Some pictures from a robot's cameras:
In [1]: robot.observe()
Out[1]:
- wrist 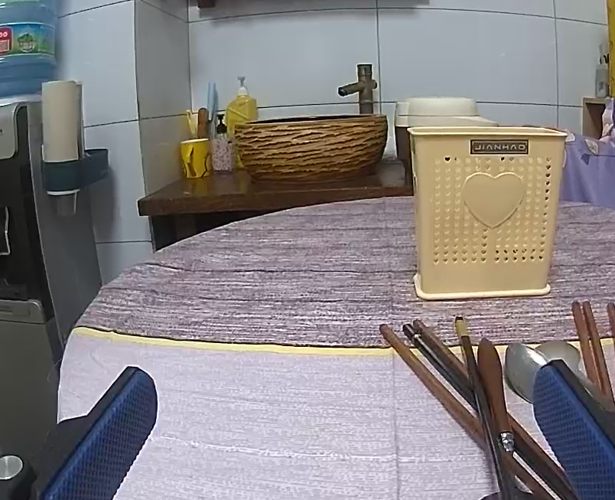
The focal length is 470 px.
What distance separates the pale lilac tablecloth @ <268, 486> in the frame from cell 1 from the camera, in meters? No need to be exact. 0.22
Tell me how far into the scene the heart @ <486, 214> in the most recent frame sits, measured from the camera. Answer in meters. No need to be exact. 0.39
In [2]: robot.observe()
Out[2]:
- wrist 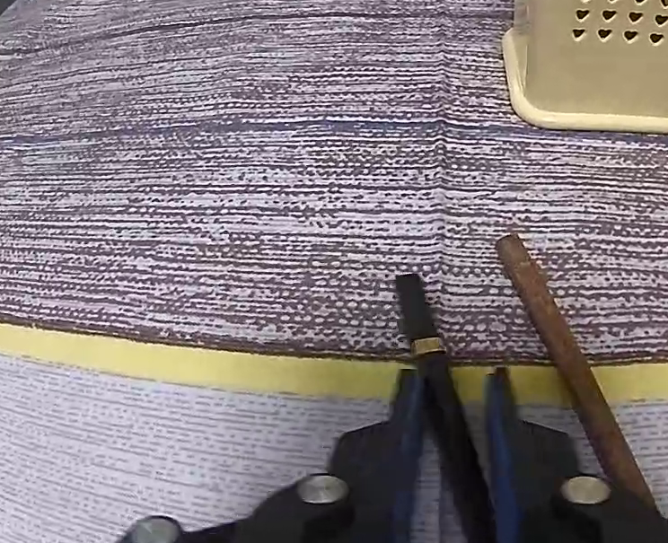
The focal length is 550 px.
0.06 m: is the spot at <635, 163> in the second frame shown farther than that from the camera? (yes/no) yes
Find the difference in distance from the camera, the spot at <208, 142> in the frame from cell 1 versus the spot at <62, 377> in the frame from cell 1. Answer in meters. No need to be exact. 0.96
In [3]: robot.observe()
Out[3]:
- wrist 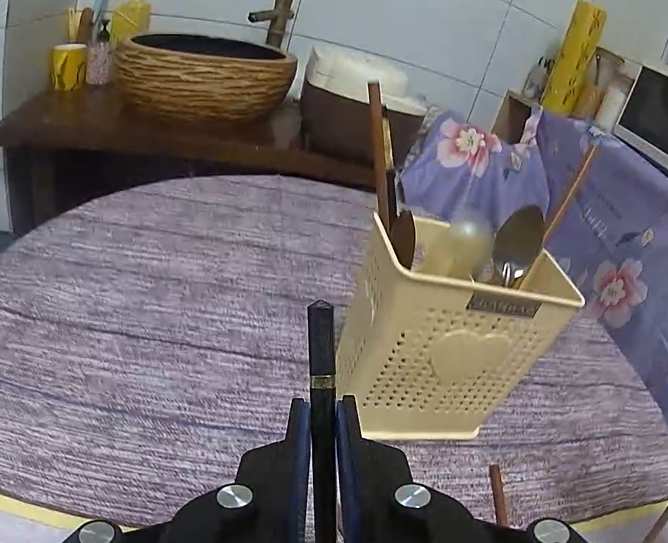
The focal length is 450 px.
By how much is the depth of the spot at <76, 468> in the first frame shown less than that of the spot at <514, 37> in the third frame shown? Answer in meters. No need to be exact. 1.09
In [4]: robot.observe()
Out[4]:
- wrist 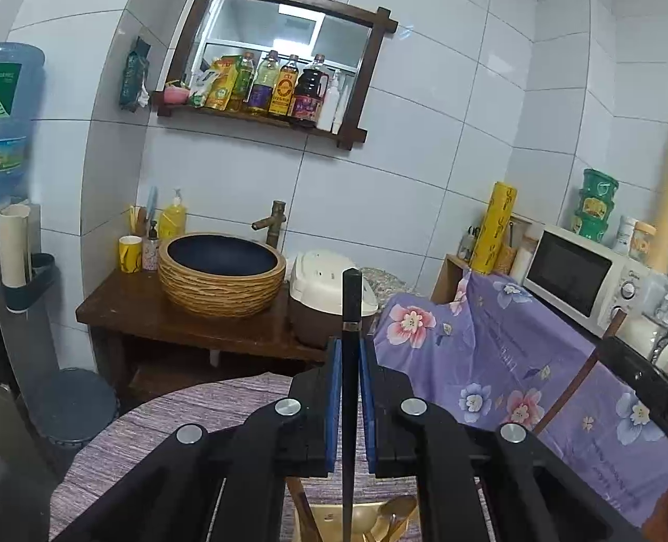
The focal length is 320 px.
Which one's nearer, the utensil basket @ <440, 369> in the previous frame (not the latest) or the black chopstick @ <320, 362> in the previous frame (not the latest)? black chopstick
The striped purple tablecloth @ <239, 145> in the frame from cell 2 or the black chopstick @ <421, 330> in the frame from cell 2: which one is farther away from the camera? striped purple tablecloth
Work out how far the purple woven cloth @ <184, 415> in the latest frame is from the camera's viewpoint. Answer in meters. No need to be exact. 0.48
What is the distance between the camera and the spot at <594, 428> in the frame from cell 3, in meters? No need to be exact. 0.38
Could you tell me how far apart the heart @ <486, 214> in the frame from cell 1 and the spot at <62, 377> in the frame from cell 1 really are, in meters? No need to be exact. 0.38
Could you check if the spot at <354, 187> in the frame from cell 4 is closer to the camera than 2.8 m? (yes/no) yes
